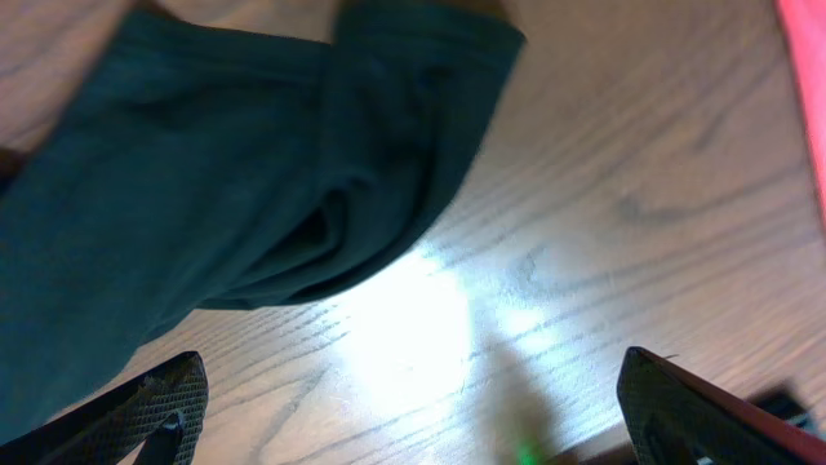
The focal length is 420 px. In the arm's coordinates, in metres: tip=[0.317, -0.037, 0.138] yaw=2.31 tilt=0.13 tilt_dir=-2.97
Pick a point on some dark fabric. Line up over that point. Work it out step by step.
Dark fabric: at (251, 163)
Spot straight below the gripper: (392, 211)
Gap right in the picture ≈ -0.073 m
Gap up in the picture ≈ 0.028 m
Picture right, in the arm's axes = (cos(yaw), sin(yaw)) = (cos(2.31), sin(2.31)) = (-0.674, 0.739)
Picture up, in the arm's axes = (-sin(yaw), cos(yaw)) = (-0.739, -0.674)
Move = gap right * picture right + gap up * picture up = -0.073 * (-0.674, 0.739) + 0.028 * (-0.739, -0.674) = (0.029, -0.073) m
New position = tip + move = (0.317, -0.037) + (0.029, -0.073) = (0.346, -0.110) m
Length of the move = sqrt(0.029^2 + (-0.073)^2) = 0.079 m
Lined up before the move (within 0.02 m)? 0.079 >= 0.02, so no
